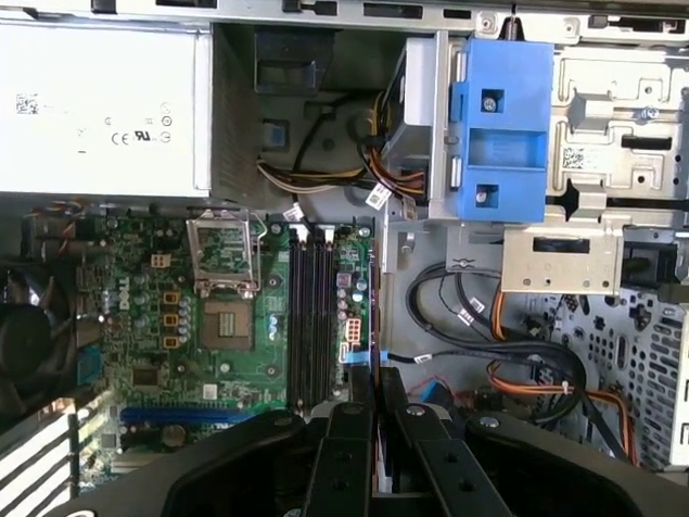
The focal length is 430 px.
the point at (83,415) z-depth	14.0 inches
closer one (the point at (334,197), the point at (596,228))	The point at (596,228)
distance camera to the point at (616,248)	8.3 inches
